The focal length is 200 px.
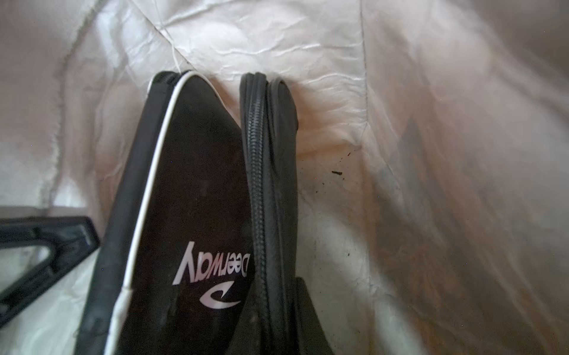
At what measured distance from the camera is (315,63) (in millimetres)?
123

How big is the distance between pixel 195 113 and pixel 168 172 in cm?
3.7

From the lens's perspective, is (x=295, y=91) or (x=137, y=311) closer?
(x=137, y=311)

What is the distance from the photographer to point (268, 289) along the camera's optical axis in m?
0.068

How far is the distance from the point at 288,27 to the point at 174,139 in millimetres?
84

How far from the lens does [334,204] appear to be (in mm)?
247

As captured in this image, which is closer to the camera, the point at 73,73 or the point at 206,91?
the point at 73,73

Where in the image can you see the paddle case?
(268, 184)

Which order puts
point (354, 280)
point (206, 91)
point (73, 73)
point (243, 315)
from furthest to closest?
point (354, 280), point (206, 91), point (73, 73), point (243, 315)

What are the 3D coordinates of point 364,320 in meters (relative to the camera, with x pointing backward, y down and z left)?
(-0.205, 0.138, -0.093)

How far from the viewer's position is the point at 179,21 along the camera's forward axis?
0.364 ft

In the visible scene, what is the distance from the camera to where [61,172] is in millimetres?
89

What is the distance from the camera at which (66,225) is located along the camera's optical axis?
80 mm

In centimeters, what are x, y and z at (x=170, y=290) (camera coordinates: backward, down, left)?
(-10.4, 5.5, 5.4)

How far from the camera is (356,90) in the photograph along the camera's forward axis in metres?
0.143

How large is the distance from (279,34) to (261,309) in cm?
12.6

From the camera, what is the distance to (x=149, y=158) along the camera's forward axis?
0.314 ft

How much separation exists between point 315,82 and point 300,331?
0.130m
